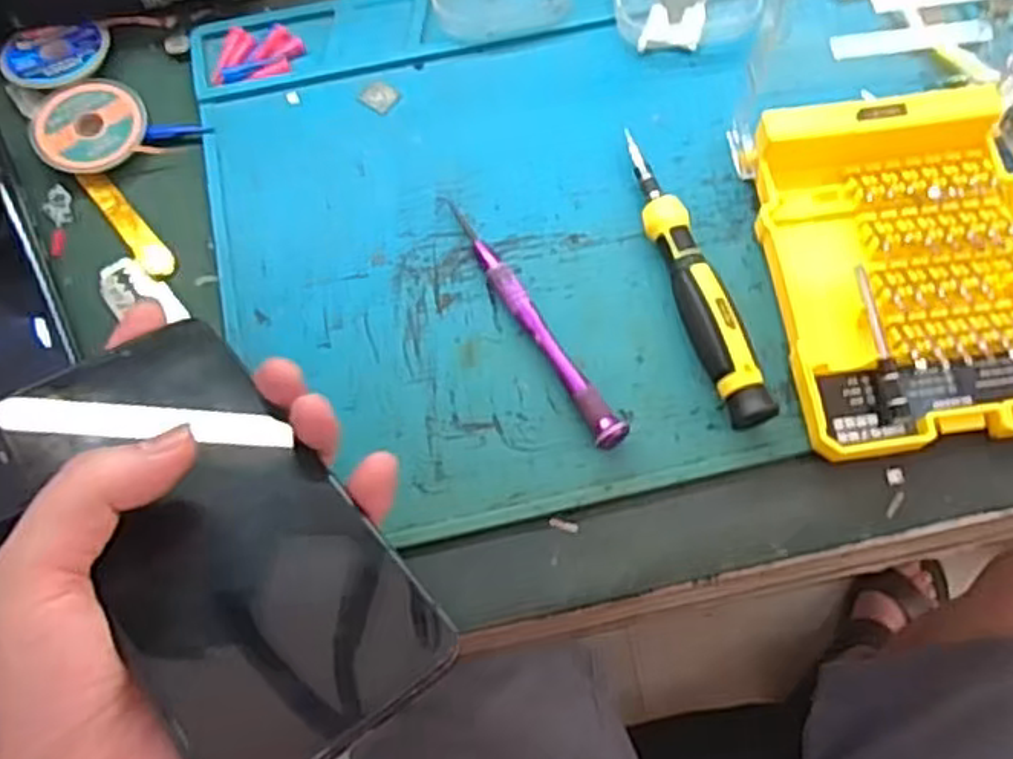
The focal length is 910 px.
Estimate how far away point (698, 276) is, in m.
0.344
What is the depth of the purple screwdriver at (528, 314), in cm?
35.3
